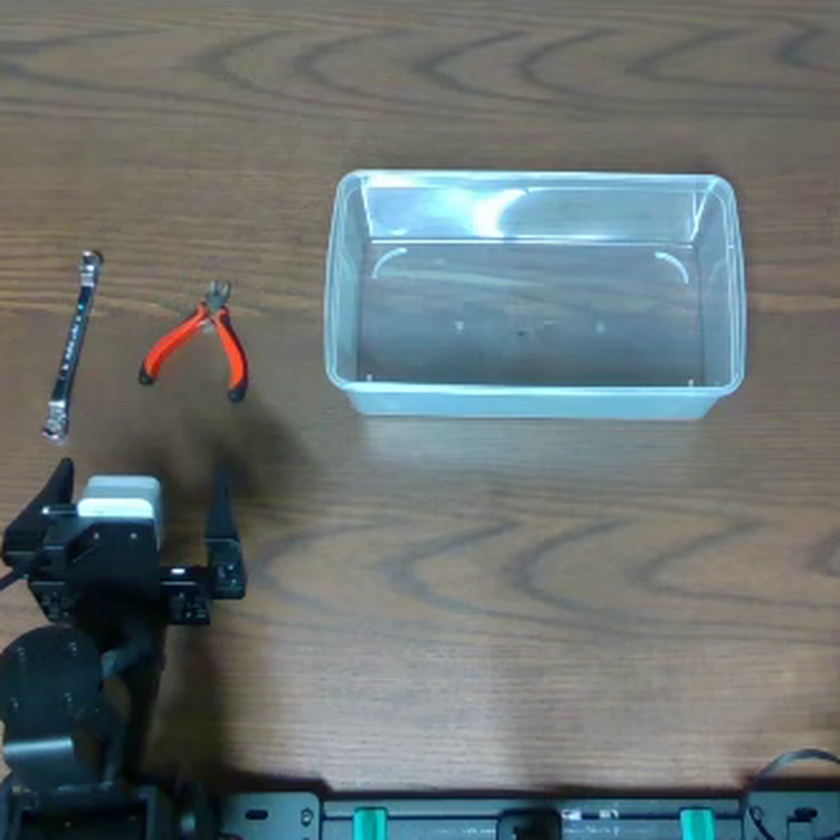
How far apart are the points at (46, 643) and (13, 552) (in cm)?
12.4
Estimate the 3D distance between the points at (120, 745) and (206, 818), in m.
0.128
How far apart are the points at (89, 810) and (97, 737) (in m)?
0.068
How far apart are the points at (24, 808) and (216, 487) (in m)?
0.218
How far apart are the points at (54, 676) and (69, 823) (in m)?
0.095
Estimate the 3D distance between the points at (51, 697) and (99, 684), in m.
0.023
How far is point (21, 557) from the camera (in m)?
0.707
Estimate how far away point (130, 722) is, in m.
0.653
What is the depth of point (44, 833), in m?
0.614
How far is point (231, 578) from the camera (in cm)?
73.2
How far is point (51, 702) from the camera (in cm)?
57.8
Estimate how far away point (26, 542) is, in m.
0.693
